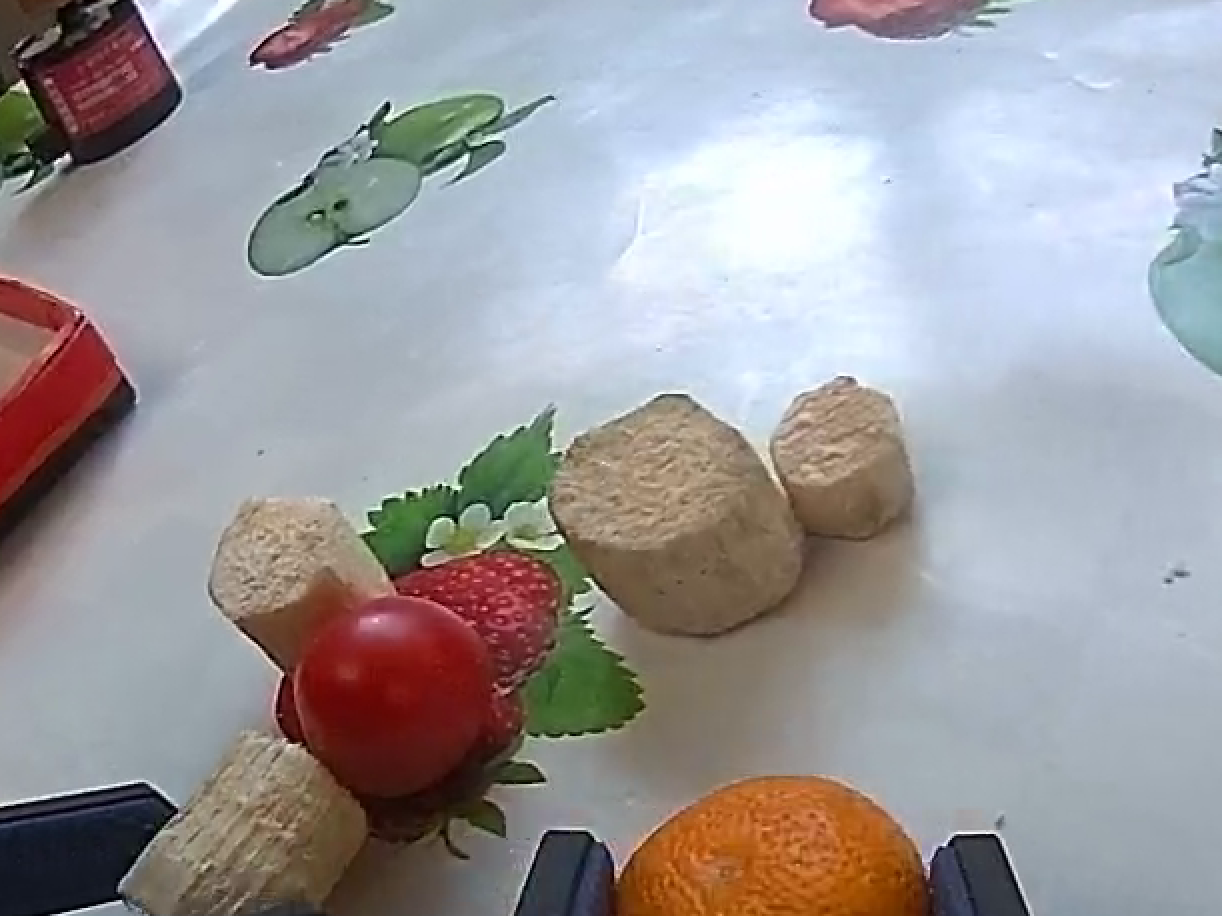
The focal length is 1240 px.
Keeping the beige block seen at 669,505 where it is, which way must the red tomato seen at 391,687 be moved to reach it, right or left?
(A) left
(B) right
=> B
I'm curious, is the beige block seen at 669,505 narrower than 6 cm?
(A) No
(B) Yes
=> B
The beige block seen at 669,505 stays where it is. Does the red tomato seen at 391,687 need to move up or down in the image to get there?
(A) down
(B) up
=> B
